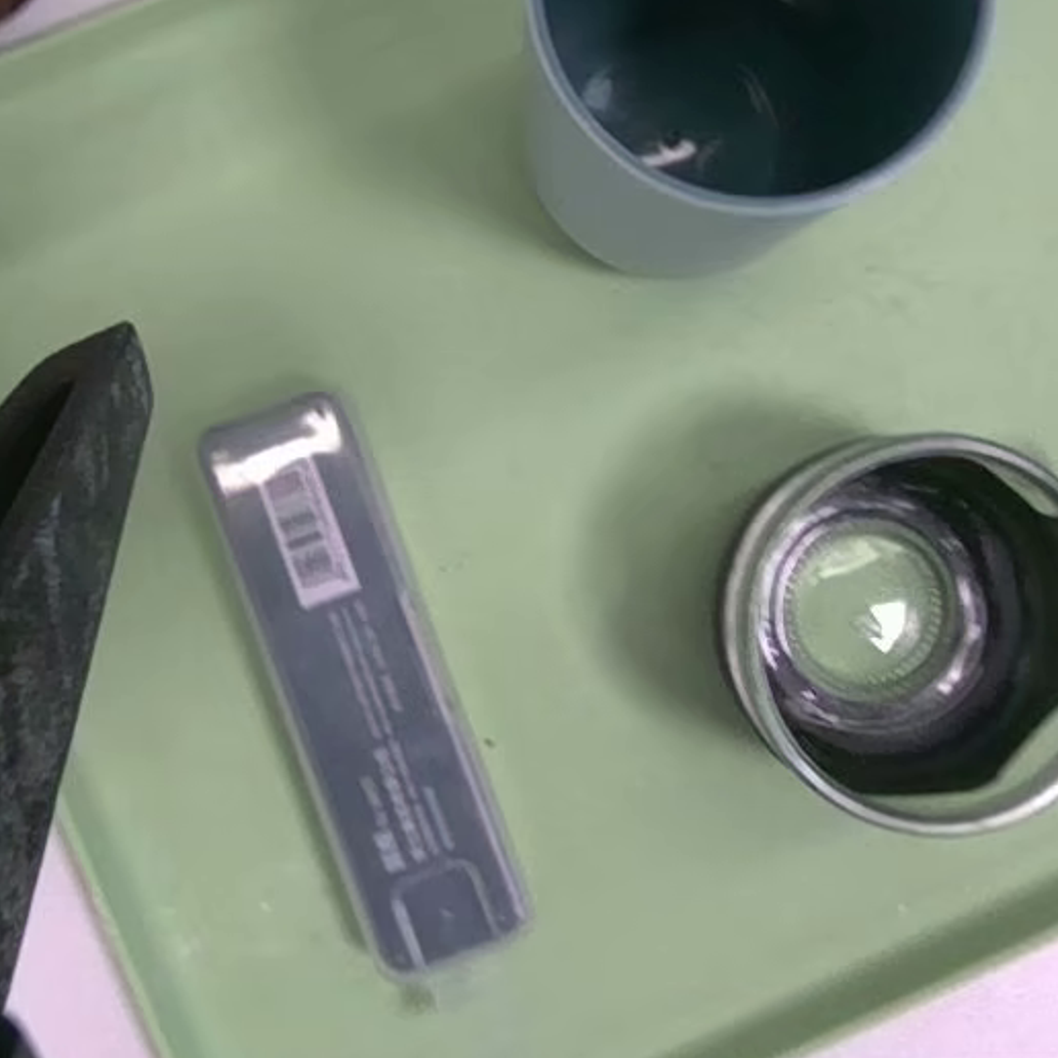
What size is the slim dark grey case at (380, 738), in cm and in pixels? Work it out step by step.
True size ≈ 12.2 cm
Endpoints: (261, 413), (460, 956)
Apparent size = sqrt((460 - 261)^2 + (956 - 413)^2) = 578 px
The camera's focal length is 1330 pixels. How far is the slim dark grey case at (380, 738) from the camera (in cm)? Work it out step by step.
Depth = focal length * true size / apparent size = 1330 * 12.2 / 578 = 28.1 cm
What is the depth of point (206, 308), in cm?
29.5
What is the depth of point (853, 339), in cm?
30.2
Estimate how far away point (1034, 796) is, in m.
0.250
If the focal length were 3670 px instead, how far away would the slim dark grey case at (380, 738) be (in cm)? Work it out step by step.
Depth = focal length * true size / apparent size = 3670 * 12.2 / 578 = 77.5 cm
